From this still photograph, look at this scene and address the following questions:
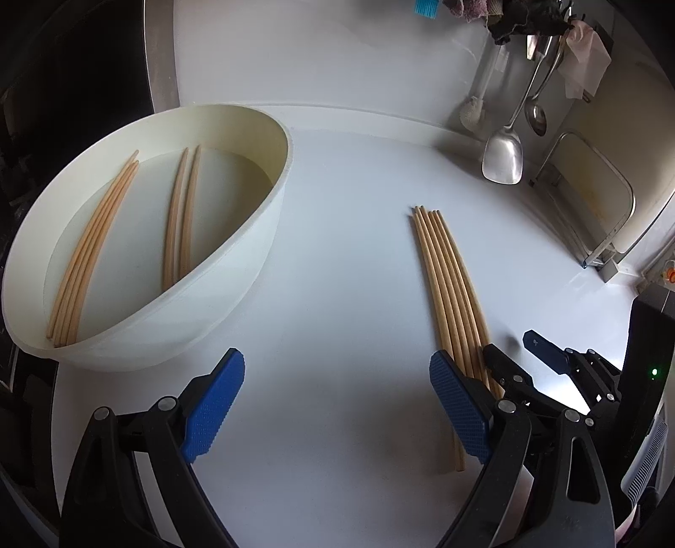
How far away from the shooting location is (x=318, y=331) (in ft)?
0.588

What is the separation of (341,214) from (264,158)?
0.096 metres

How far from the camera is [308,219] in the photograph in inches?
9.45

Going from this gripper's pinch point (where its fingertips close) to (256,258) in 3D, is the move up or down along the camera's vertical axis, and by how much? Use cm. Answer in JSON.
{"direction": "up", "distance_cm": 4.9}

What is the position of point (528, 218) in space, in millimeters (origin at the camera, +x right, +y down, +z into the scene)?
(303, -99, 321)

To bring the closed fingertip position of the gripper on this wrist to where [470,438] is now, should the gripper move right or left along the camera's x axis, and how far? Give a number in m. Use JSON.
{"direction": "right", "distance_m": 0.044}

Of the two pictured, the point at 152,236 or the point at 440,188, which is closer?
the point at 152,236

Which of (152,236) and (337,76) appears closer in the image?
(152,236)

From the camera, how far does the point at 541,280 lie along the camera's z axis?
24.8cm

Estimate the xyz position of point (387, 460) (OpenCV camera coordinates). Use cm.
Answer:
(3.2, 11.3, 13.4)

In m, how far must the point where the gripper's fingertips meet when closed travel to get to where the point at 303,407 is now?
0.052

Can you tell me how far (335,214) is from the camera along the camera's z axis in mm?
249

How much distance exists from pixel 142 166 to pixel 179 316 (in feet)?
0.851

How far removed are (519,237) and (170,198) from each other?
414mm

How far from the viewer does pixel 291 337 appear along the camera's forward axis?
174 millimetres

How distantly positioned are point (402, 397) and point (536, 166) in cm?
54.1

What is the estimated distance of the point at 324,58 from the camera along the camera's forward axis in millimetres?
270

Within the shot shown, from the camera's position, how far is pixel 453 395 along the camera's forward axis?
87mm

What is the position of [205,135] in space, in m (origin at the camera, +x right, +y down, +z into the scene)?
(-0.155, -0.171, 0.240)

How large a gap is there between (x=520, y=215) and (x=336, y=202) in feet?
0.963

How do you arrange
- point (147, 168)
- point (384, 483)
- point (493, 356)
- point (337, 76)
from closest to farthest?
point (384, 483)
point (493, 356)
point (147, 168)
point (337, 76)

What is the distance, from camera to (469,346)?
183 mm

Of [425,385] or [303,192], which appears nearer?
[425,385]

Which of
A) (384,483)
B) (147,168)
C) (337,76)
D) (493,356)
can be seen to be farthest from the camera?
(337,76)

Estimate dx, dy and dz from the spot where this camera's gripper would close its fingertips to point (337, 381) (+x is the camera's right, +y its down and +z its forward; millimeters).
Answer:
(0, 31, 31)

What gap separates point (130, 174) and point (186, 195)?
113mm

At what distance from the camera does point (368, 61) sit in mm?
275
